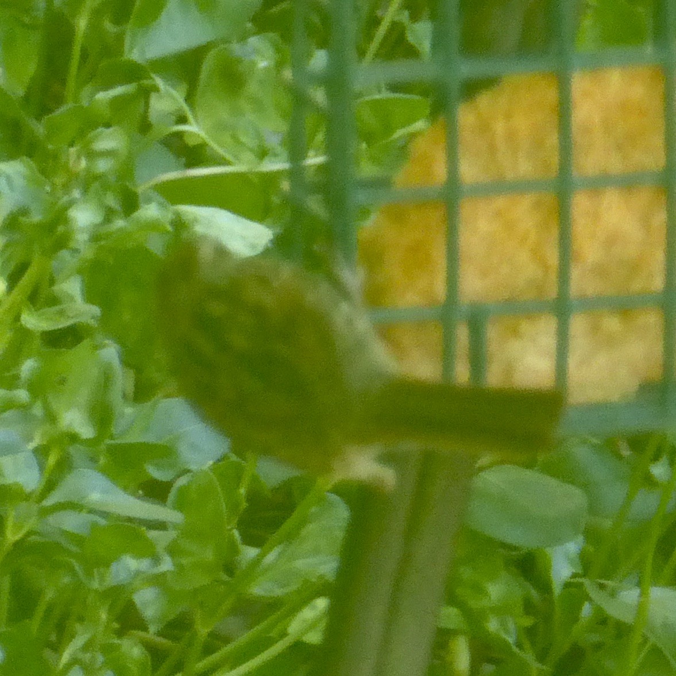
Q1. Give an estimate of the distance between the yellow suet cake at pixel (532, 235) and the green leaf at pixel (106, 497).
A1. 16.6 cm.

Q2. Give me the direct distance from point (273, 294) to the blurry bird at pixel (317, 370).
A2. 2.8 cm.

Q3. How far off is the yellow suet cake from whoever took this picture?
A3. 42.9 cm.

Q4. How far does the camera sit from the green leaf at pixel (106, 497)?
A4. 50.2 cm.

